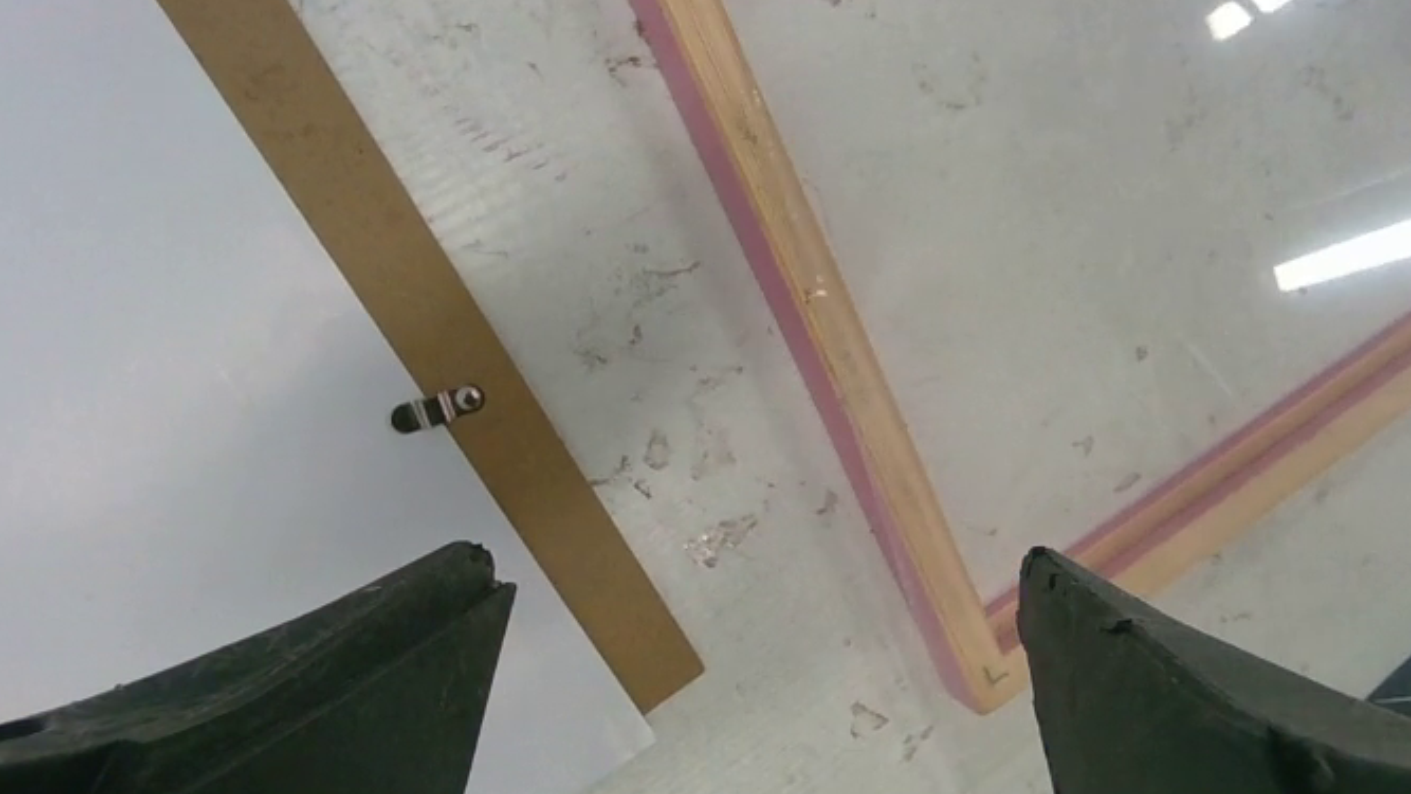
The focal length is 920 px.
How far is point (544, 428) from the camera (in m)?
0.242
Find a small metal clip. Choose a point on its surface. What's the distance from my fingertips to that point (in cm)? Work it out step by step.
Where the fingertips would meet: pixel (754, 565), depth ≈ 14.9 cm
Small metal clip: pixel (438, 407), depth ≈ 22.9 cm
Ahead = object depth - fingertip depth = 22.9 - 14.9 = 8.0 cm
Right of the fingertips ≈ -8.2 cm
Down from the fingertips ≈ -3.0 cm
Total distance = √(ahead² + right² + down²) = √(8.0² + (-8.2)² + (-3.0)²) = 11.8 cm
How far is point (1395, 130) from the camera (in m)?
0.340
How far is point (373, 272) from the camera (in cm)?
22.1
